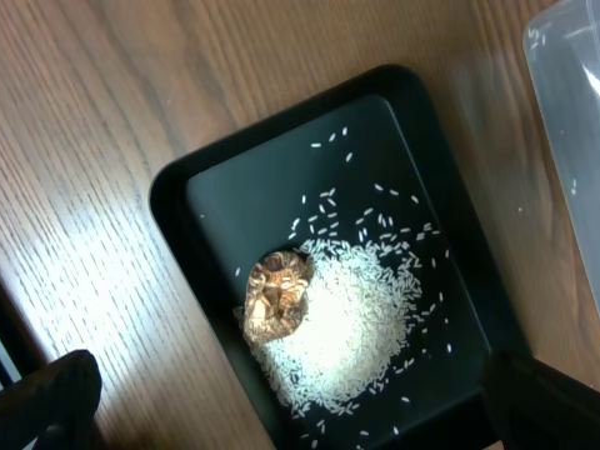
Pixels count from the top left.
To grasp the black tray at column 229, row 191, the jaws have to slide left.
Depth-wise, along the approach, the black tray lies in front of the fingers by 7.7 in.
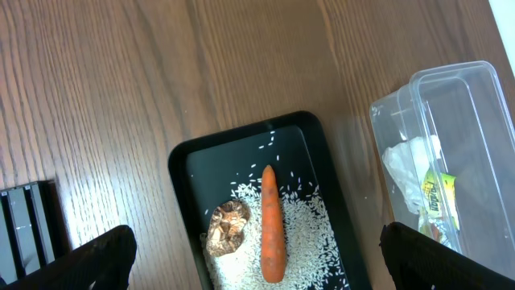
To grasp the shallow black tray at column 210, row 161, the jaws have to slide left.
Depth-wise, along the approach, the shallow black tray lies in front of the fingers by 8.3 in.
